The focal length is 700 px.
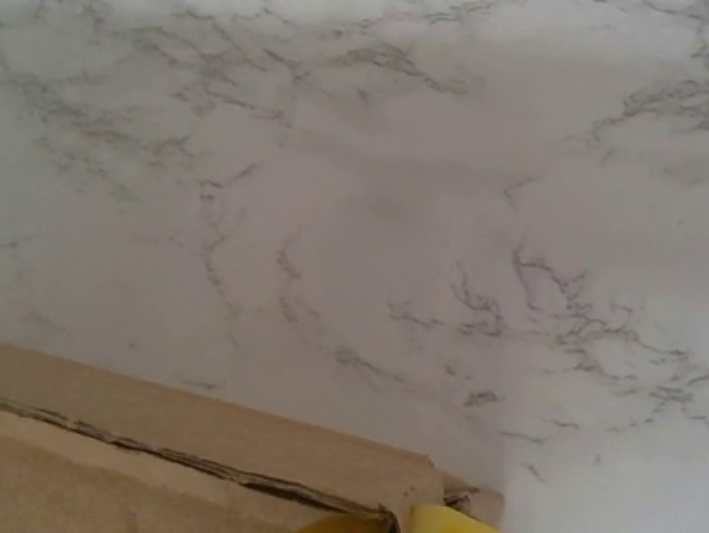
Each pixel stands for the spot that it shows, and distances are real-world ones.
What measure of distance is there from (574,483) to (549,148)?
0.445 feet

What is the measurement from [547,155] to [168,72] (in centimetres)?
19.2

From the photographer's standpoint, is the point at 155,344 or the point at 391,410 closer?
the point at 391,410

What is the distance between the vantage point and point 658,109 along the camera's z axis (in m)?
0.28

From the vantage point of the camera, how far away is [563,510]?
254 millimetres

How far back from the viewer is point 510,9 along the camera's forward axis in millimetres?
314

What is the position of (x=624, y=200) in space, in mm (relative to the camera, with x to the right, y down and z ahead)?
(110, -27, 278)

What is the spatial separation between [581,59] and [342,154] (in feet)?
0.37

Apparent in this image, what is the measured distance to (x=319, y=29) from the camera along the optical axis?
0.34 meters

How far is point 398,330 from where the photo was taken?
28.9 centimetres

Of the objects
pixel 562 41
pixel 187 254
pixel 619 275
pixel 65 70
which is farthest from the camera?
pixel 65 70

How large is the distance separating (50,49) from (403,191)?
0.21m

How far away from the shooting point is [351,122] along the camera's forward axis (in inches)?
12.62

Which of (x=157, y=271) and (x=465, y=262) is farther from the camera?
(x=157, y=271)

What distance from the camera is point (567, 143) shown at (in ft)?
0.95

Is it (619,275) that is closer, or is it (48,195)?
(619,275)

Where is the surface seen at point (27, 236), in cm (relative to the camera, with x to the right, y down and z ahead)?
(-15.9, -1.5, 35.1)

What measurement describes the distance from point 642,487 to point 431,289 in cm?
11.0

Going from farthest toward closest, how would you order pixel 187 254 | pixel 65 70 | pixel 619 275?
pixel 65 70
pixel 187 254
pixel 619 275

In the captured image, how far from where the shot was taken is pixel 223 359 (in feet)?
1.00

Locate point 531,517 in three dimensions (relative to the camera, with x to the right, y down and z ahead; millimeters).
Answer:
(66, 94, 256)

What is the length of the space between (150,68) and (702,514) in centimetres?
31.7

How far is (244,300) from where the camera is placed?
0.31 m
